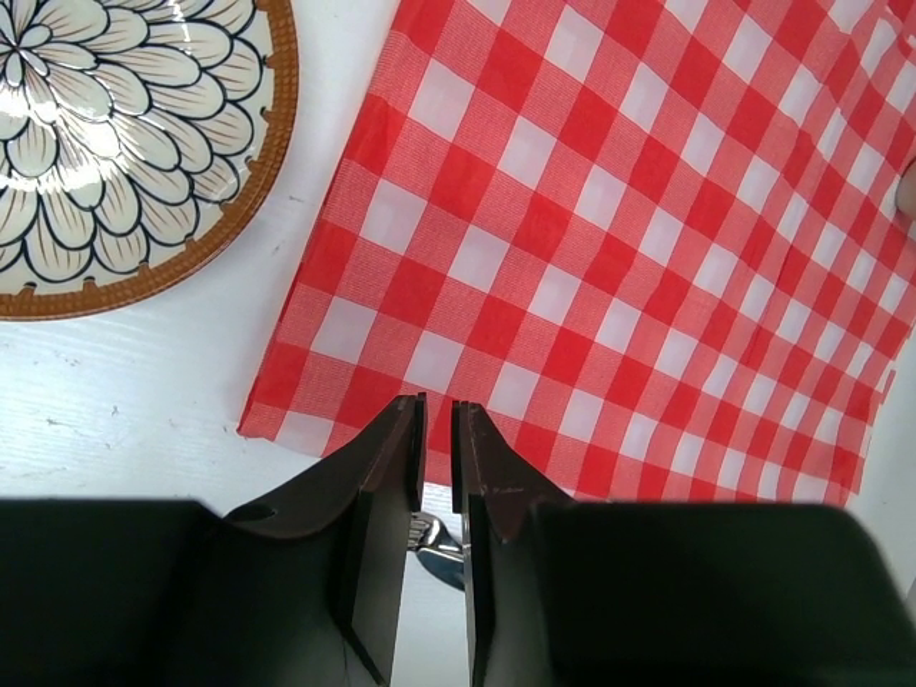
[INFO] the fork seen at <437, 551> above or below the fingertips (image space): Below
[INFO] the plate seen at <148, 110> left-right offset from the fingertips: Left by 0.129 m
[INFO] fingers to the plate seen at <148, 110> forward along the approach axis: 0.149 m
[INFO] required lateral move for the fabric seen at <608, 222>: Right
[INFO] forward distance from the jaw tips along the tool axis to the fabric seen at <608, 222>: 0.199 m
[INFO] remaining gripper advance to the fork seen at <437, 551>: 0.049 m
